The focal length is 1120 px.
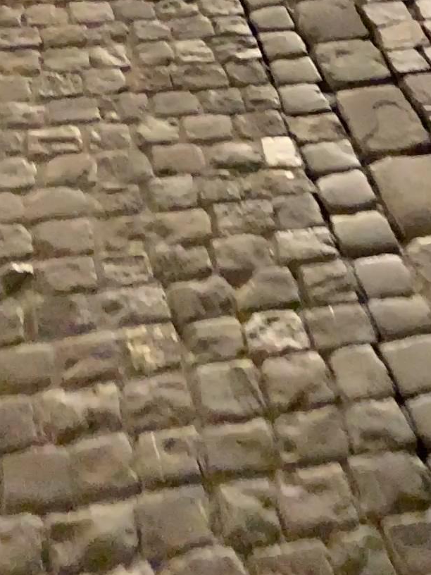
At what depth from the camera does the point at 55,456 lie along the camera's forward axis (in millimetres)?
1570

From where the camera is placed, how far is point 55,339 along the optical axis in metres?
1.74

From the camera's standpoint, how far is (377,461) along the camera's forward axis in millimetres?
1557

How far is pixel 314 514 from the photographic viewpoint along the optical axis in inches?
58.8

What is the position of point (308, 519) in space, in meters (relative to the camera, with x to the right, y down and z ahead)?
(0.12, 0.30, 1.49)

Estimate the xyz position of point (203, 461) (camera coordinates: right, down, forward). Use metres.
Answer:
(-0.01, 0.23, 1.56)

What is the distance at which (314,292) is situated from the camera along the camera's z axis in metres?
1.82

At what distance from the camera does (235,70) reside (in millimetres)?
2333

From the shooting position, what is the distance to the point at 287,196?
2008mm

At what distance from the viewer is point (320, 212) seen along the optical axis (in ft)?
6.47

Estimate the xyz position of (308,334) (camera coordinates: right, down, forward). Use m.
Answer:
(0.14, 0.07, 1.75)

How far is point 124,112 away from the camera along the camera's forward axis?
7.22 feet
